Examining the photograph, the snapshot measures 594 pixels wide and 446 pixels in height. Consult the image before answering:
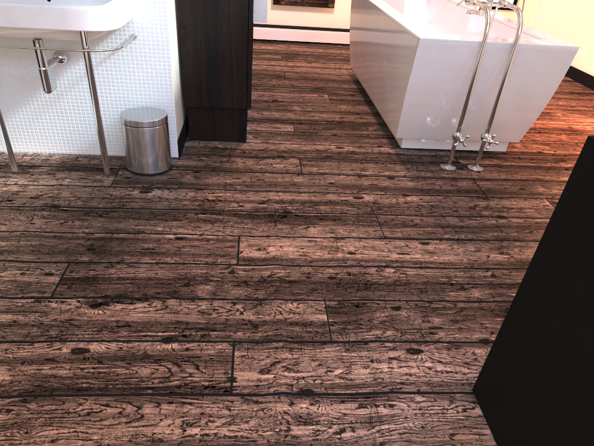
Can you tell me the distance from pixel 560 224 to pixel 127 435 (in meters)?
1.12

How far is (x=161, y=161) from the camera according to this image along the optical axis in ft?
8.19

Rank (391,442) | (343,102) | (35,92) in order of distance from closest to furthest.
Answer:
(391,442)
(35,92)
(343,102)

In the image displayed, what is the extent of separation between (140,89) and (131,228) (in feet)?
2.66

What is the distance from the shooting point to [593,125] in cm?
368

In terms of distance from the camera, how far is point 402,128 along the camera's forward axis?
2.86 meters

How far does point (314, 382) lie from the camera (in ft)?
4.80

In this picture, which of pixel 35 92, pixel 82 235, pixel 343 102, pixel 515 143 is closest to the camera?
pixel 82 235

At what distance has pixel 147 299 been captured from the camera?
1.71m

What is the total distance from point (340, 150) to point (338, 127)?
39cm

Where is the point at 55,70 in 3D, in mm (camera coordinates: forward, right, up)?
(2423, -1136, 815)

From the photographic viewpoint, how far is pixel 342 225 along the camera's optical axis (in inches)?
87.4

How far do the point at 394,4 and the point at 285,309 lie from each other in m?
3.47

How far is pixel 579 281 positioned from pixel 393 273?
37.7 inches

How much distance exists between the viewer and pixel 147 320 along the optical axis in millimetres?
1630

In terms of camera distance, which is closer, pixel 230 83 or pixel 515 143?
pixel 230 83

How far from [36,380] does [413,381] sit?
105 cm

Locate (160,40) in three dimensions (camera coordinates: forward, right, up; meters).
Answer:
(2.38, -0.63, 0.94)

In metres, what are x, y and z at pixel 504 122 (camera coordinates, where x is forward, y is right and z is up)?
(2.86, 1.16, 0.67)

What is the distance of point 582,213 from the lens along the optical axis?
100 cm

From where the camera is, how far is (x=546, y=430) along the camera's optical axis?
3.65 feet

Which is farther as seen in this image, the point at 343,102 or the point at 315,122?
the point at 343,102
